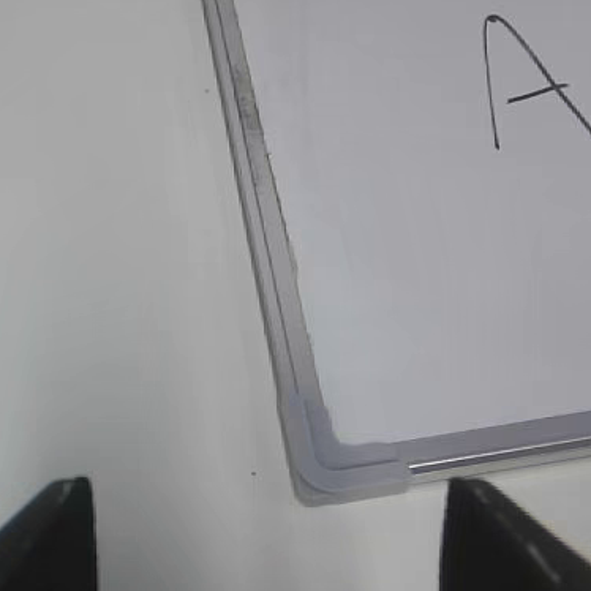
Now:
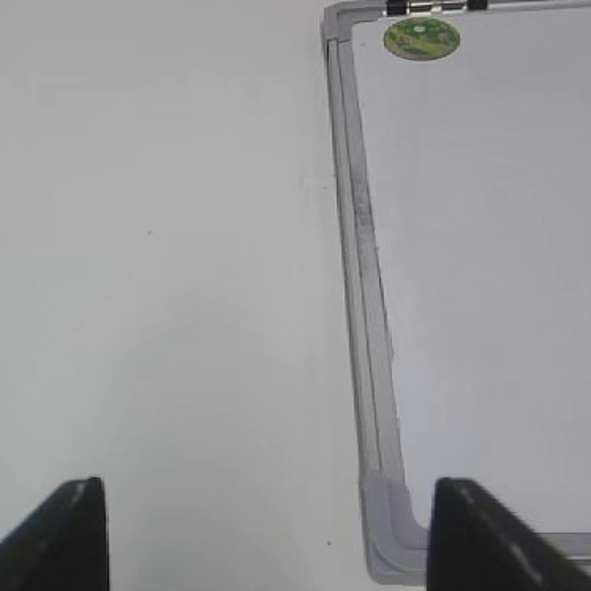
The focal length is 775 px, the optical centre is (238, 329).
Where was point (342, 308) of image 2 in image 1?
[239, 224]
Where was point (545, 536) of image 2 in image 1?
[466, 433]
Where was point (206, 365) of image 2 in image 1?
[102, 305]
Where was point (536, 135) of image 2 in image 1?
[421, 6]
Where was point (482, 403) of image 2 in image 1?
[392, 306]
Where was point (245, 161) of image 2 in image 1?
[116, 71]
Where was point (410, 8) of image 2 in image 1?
out of view
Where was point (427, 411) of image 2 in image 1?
[338, 322]
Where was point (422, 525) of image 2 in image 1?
[344, 441]
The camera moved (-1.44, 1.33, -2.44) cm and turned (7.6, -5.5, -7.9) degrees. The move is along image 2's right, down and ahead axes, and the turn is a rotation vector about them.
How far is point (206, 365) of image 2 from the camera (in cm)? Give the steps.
Match in image 1: (102, 305)
Lens distortion: small
Without the rotation = (102, 305) rotated by (-7.6, 5.5, 7.9) degrees = (175, 394)
Disparity in x = 175 - 206 = -31 px
Pixels from centre = 175 - 238 = -63 px
Depth = (focal length * move right - pixels from centre * move ahead) / disparity = (775 * (-1.44) - (-63) * (-2.44)) / (-31) = (-1116 - 153.72) / (-31) = -1269.72 / (-31) = 41.0 cm
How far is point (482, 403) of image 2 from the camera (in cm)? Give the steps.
Match in image 1: (392, 306)
Lens distortion: small
Without the rotation = (392, 306) rotated by (-7.6, 5.5, 7.9) degrees = (467, 437)
Disparity in y = 437 - 403 = 34 px
Pixels from centre = 437 - 329 = 108 px
Depth = (focal length * move down - pixels from centre * move ahead) / disparity = (775 * 1.33 - 108 * (-2.44)) / 34 = (1030.75 - (-263.52)) / 34 = 1294.27 / 34 = 38.1 cm
